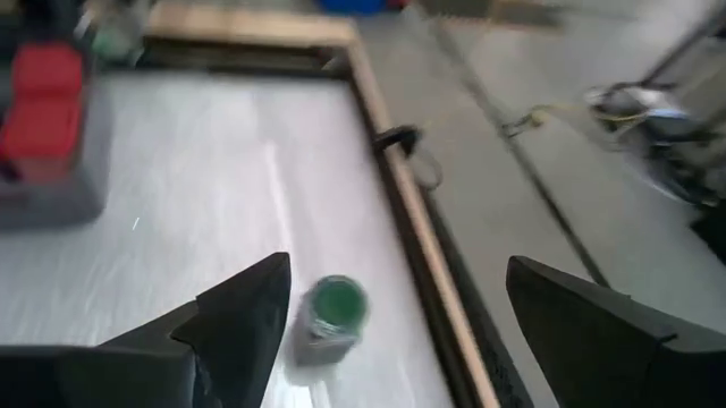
sideways offset the green-lidded jar at pixel (334, 307) vs gripper
Use mm. Answer in JSON. Positive means right.
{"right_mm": -35}

Give the depth of the green-lidded jar at pixel (334, 307) relative to the camera. Use mm. Answer in JSON.
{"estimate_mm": 267}

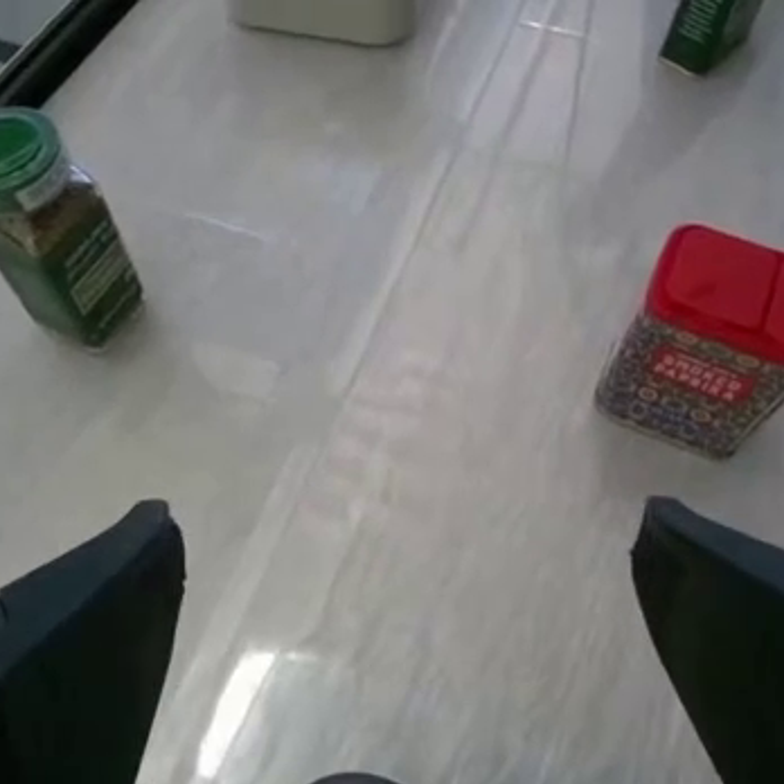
sideways offset the lid at pixel (755, 300) vs gripper
Use mm. Answer in JSON. Count right as positive.
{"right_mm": 140}

Give the depth of the lid at pixel (755, 300) relative to the camera. Use mm. Answer in JSON.
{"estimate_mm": 262}

